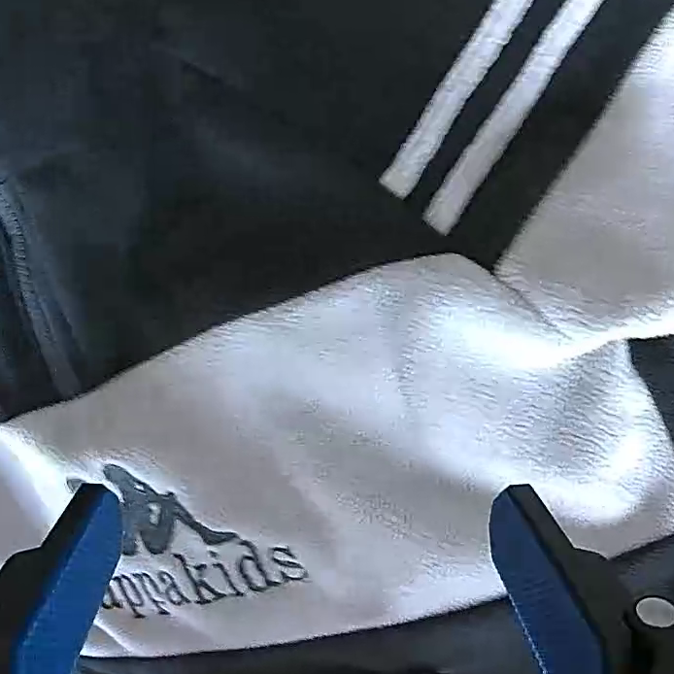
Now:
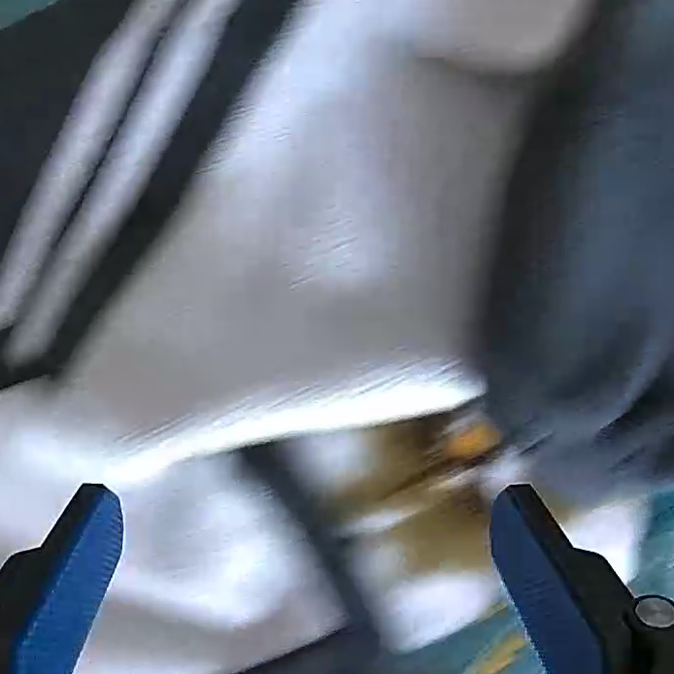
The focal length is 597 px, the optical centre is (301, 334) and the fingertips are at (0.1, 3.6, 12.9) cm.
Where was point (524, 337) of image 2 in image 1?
out of view
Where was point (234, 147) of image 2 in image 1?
[659, 63]
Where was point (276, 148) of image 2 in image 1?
out of view
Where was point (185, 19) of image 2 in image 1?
out of view
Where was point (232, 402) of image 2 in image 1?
[655, 296]
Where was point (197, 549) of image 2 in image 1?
[589, 438]
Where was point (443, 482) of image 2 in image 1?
out of view
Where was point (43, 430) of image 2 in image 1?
[455, 299]
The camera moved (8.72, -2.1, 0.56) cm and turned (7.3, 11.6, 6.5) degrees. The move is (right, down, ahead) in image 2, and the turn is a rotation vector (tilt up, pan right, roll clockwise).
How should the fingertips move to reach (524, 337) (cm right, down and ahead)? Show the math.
In image 1: out of view, so can't triangulate
Depth by eye ≈ 15.2 cm
Right of the camera ≈ 6.0 cm
Down from the camera ≈ 0.1 cm
Offset = (right, down, depth) - fingertips = (6.0, 0.1, 15.2) - (0.1, 3.6, 12.9) = (5.9, -3.5, 2.3) cm
Between the fingers? no
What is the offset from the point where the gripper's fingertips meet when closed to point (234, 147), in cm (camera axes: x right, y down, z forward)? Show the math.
In image 1: (659, 63)
Lens distortion: too large to triangulate
Depth by eye ≈ 16.4 cm
Right of the camera ≈ -1.9 cm
Down from the camera ≈ -5.4 cm
Offset = (right, down, depth) - fingertips = (-1.9, -5.4, 16.4) - (0.1, 3.6, 12.9) = (-2.0, -9.0, 3.5) cm
Between the fingers? no
